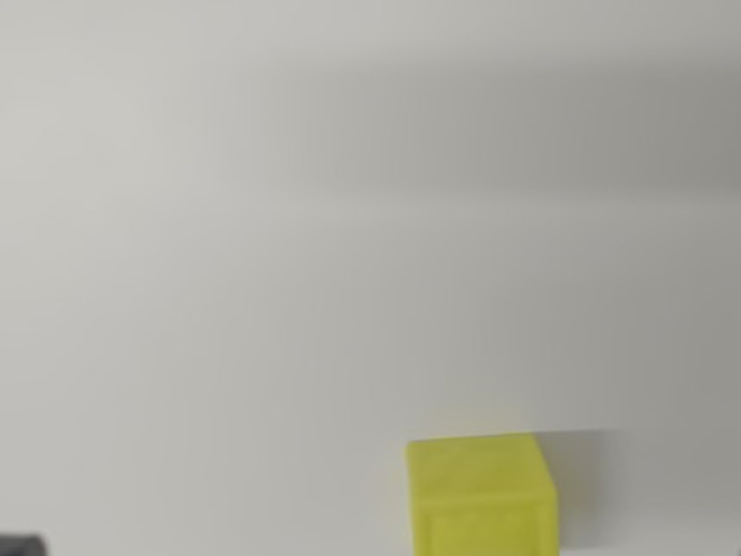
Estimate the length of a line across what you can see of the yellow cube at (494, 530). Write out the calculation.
Real size ≈ 5.3 cm
Edge pixels: (413, 537), (556, 526)
Apparent size = √((556 - 413)² + (537 - 526)²) = 143 px
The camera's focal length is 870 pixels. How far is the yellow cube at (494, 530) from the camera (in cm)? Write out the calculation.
Distance = focal length × real size / apparent size = 870 × 5.3 / 143 = 32.2 cm
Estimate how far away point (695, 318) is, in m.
0.351
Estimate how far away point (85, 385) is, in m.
0.359
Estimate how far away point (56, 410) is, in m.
0.361
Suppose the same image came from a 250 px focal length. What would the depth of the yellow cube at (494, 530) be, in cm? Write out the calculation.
Distance = focal length × real size / apparent size = 250 × 5.3 / 143 = 9.3 cm
